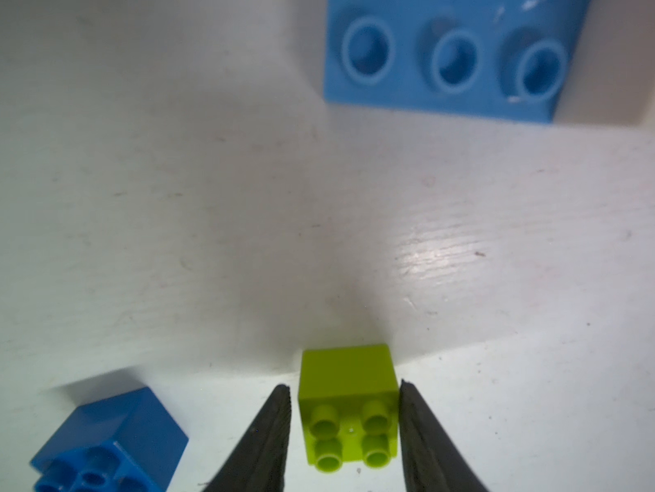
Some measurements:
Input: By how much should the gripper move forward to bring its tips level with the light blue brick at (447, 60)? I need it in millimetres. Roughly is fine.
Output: 12
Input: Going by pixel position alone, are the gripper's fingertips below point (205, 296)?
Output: yes
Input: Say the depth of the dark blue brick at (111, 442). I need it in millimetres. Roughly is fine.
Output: 89
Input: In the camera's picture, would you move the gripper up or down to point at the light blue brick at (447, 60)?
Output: up
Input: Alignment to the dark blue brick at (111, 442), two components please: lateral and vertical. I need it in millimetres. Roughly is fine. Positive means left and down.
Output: +76, +6
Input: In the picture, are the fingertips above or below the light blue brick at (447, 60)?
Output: below
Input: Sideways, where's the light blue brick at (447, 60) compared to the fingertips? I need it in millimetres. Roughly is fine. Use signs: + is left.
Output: -23
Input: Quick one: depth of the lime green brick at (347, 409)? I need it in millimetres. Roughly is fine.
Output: 86
